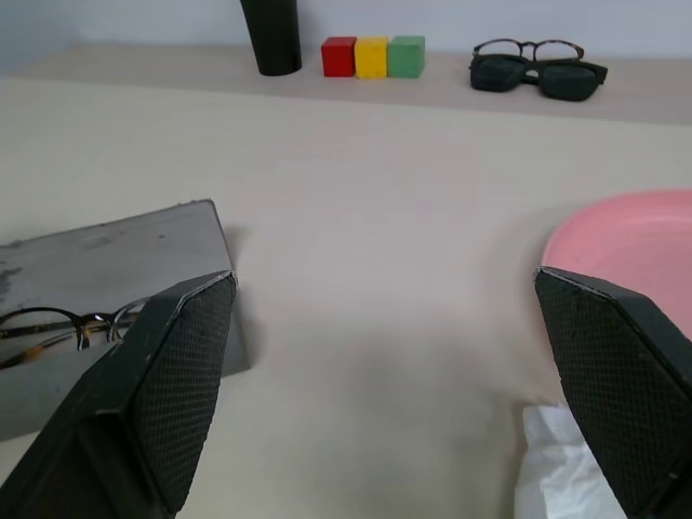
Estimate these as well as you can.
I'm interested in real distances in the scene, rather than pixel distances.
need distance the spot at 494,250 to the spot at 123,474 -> About 25.5 centimetres, straight-line.
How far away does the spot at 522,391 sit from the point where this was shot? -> It's 20.0 centimetres away.
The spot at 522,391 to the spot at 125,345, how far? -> About 18.7 centimetres, straight-line.
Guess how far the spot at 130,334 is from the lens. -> 6.8 centimetres, roughly.
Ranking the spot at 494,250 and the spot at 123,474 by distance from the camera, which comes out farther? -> The spot at 494,250 is the farther one.
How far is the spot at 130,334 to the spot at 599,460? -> Roughly 8.4 centimetres.
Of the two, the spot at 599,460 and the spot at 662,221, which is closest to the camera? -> The spot at 599,460 is closer.
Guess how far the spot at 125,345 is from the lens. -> I'd say 6.6 centimetres.
